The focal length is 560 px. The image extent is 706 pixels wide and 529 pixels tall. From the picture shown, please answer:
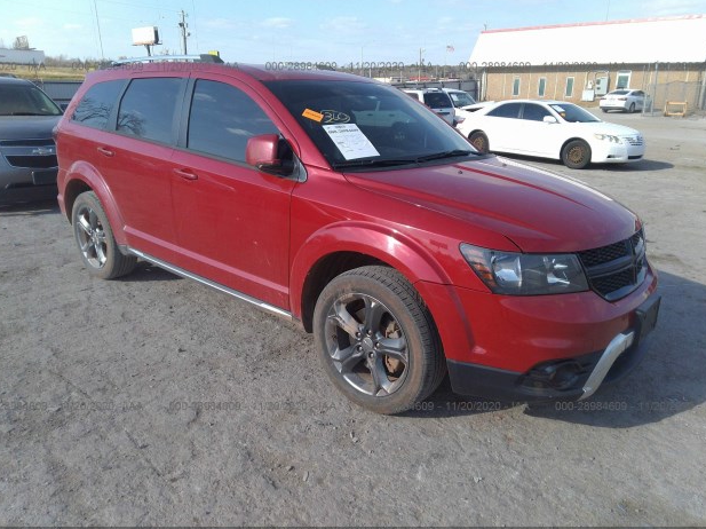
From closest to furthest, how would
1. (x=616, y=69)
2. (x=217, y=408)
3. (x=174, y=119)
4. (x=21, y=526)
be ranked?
(x=21, y=526), (x=217, y=408), (x=174, y=119), (x=616, y=69)

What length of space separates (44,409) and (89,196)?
7.65 feet

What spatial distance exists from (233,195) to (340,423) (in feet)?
5.01

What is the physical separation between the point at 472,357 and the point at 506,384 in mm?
200

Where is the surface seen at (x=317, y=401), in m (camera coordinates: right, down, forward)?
(-0.20, 0.79, 3.20)

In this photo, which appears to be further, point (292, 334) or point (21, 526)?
point (292, 334)

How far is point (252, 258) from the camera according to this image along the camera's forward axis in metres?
3.52

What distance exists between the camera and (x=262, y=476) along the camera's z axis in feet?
8.48

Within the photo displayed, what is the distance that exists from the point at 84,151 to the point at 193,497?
3466mm

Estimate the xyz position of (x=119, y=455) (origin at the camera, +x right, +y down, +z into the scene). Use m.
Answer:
(-1.14, 0.93, 2.71)

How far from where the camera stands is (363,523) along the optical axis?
2.33 metres

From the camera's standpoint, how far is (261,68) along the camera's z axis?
3.84 m

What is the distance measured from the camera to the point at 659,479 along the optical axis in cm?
262

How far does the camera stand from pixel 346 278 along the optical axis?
302 cm

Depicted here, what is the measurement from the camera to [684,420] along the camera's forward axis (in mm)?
3061

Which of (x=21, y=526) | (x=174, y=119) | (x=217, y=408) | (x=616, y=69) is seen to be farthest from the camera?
(x=616, y=69)

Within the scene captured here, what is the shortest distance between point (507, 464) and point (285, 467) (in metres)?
1.08

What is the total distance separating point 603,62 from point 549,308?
51728 mm

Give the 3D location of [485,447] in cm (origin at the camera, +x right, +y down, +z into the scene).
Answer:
(68, 93, 283)

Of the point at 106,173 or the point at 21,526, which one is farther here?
the point at 106,173

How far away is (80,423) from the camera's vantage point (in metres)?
2.95

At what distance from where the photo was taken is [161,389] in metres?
3.28
